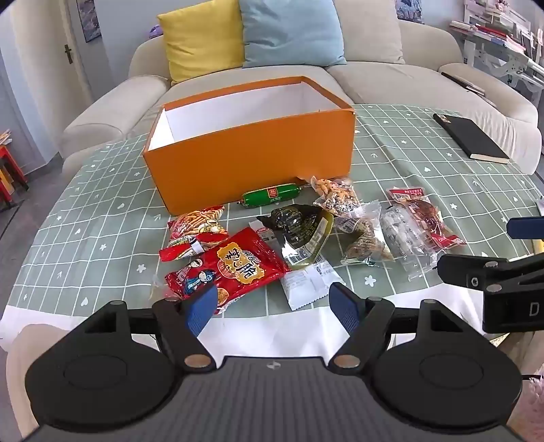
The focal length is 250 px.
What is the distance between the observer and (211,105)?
0.465 metres

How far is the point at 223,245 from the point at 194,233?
0.129 feet

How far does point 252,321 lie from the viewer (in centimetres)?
25.6

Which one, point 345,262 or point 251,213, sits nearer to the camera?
point 345,262

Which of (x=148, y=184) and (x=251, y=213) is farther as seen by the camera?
(x=148, y=184)

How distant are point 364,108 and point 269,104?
28.0 centimetres

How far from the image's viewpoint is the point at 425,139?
0.478 metres

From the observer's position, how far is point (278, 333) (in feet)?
0.805

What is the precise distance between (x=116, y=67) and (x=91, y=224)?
1474 millimetres

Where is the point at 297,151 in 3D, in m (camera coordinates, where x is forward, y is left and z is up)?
(0.348, -0.034, 0.108)

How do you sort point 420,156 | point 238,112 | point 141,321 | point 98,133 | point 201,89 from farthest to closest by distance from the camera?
point 201,89, point 98,133, point 238,112, point 420,156, point 141,321

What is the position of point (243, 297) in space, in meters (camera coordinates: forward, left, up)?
(0.277, 0.034, -0.079)

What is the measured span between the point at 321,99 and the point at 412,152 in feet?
0.704

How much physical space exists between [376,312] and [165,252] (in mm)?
247

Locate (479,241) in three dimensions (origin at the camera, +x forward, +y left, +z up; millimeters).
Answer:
(286, -309, -21)

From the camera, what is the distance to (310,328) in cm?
24.4

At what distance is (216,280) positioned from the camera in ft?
0.865

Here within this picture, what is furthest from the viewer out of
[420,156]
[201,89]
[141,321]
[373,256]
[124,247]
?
[201,89]

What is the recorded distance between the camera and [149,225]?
36.9cm

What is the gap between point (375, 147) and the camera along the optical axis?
461mm

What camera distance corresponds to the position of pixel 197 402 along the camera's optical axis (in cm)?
4.5

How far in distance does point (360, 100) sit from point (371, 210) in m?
0.551

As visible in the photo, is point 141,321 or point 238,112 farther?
point 238,112
